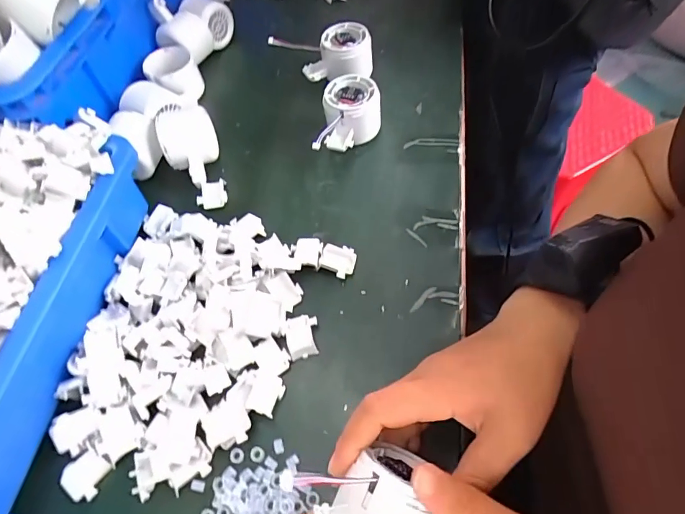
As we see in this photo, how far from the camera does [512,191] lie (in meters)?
0.680

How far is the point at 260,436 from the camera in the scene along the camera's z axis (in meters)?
0.313

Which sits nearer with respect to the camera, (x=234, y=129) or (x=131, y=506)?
(x=131, y=506)

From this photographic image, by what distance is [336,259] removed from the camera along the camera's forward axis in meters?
0.378

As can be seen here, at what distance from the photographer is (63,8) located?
41.4 cm

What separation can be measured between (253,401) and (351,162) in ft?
0.855

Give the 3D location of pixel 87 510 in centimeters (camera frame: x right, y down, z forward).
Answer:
(-17.7, 17.6, 30.2)

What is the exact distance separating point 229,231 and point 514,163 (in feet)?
1.484

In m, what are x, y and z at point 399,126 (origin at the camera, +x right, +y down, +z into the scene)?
(0.064, -0.146, 0.468)

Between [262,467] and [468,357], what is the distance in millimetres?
167

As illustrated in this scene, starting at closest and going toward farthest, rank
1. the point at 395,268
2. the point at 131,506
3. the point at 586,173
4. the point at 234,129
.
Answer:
the point at 131,506 < the point at 395,268 < the point at 234,129 < the point at 586,173

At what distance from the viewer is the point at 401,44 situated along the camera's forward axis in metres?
0.561

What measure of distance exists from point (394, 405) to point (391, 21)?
0.500 metres

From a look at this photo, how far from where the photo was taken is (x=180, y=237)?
1.313 ft

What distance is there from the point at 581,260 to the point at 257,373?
9.41 inches

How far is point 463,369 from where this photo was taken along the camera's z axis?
0.798 ft

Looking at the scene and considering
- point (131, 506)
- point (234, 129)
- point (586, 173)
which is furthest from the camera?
point (586, 173)

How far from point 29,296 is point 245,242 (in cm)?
16.2

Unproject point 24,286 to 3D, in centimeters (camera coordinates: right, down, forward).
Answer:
(-22.3, 2.1, 30.2)

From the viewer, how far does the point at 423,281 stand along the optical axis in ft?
1.203

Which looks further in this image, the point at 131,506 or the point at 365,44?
the point at 365,44

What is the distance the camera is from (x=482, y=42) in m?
0.458
